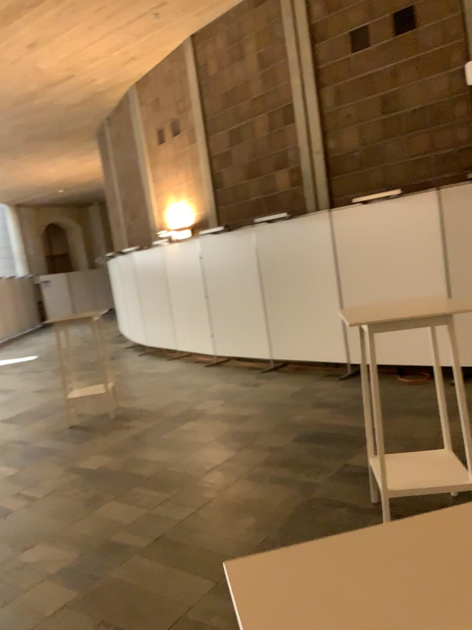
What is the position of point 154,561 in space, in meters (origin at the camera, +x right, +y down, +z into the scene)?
(-0.43, 1.36, 2.83)

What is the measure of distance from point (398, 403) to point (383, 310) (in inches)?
88.2

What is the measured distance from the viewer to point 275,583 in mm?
635

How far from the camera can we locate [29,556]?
10.1 ft

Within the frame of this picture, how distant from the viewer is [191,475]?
3889 mm

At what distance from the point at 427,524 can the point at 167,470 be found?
3540 mm

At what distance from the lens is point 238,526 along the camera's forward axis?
3094 mm

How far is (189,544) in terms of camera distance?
2963mm

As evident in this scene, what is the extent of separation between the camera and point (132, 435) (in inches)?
195

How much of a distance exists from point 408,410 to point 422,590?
4.17 meters

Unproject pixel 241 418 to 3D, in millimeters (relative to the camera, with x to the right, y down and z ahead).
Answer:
(57, 1039, 4984)

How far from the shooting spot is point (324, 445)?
4.09 m

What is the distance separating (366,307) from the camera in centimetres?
286

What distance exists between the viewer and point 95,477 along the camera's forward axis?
13.5 feet

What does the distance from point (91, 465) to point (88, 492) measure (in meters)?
0.54

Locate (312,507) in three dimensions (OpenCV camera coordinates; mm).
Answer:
(466, 1196, 3182)
